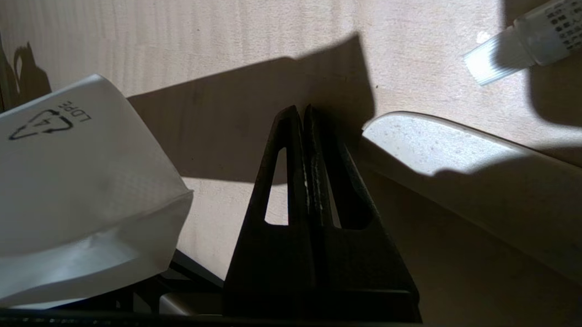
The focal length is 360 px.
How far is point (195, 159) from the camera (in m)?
0.173
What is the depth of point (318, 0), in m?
0.114
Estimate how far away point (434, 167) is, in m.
0.102
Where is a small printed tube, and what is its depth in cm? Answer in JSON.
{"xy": [545, 35], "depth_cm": 7.1}
